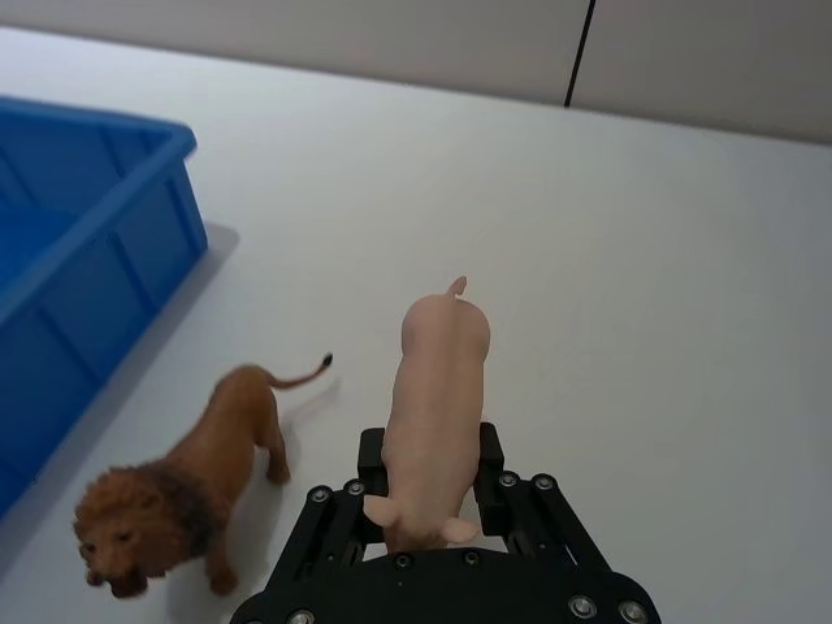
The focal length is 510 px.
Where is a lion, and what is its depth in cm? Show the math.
Position in the image: (196, 481)
Opposite edges: (129, 598), (247, 364)
Size in the image = √((247 − 129)² + (598 − 364)²) = 262 px
Real size ≈ 7.9 cm
Depth = focal length × real size ÷ size in the image = 510 × 7.9 ÷ 262 = 15.4 cm
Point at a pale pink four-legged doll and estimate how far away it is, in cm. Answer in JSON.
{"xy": [437, 377], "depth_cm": 15.7}
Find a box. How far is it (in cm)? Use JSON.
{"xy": [92, 233], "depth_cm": 20.4}
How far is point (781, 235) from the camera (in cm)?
33.6
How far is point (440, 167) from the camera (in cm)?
37.3
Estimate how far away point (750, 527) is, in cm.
20.1
